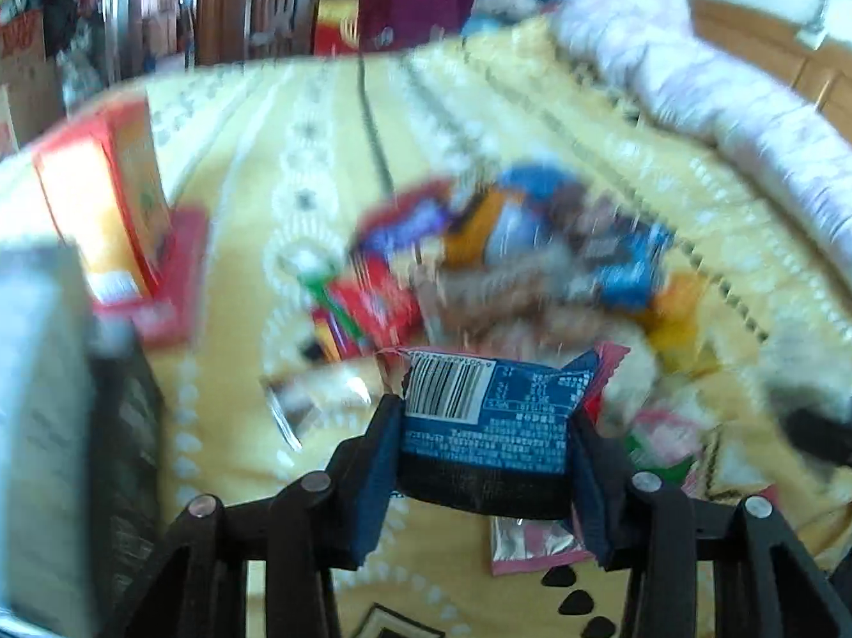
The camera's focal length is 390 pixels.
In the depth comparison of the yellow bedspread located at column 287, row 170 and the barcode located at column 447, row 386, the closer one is the barcode.
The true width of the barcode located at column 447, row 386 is 21 mm.
